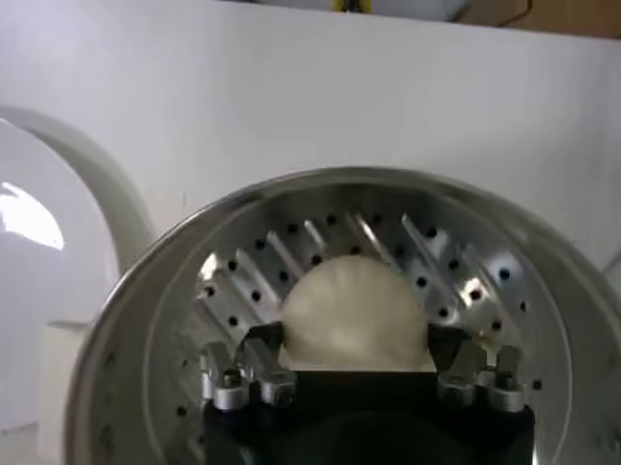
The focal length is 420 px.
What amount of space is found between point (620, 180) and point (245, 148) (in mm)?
361

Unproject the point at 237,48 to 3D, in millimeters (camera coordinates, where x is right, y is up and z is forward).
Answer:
(-68, 172, 391)

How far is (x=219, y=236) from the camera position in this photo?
26.3 cm

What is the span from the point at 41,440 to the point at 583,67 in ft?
1.655

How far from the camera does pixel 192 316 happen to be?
0.273 metres

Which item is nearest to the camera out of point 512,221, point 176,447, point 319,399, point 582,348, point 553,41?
point 319,399

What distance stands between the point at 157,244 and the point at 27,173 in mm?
303

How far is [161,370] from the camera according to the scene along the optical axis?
0.270 m

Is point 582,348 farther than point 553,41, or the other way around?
point 553,41

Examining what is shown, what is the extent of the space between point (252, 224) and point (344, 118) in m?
0.180

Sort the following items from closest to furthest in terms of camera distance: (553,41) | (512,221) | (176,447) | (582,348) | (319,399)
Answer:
1. (319,399)
2. (512,221)
3. (582,348)
4. (176,447)
5. (553,41)

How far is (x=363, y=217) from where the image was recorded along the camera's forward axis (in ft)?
0.845

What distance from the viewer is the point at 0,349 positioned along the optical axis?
1.465 feet

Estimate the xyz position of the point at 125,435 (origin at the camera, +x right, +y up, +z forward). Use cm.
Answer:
(-10.8, -11.9, 24.8)

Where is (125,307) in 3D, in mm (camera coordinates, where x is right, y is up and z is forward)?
(-95, -39, 220)

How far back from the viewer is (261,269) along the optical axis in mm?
266

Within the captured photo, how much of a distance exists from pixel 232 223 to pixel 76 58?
273 millimetres

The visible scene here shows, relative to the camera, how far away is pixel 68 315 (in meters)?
0.428

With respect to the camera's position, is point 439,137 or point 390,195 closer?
point 390,195

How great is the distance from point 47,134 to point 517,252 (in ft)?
1.413

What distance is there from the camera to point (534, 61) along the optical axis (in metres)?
0.372

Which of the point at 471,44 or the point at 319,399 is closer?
the point at 319,399

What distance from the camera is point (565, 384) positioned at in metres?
0.253
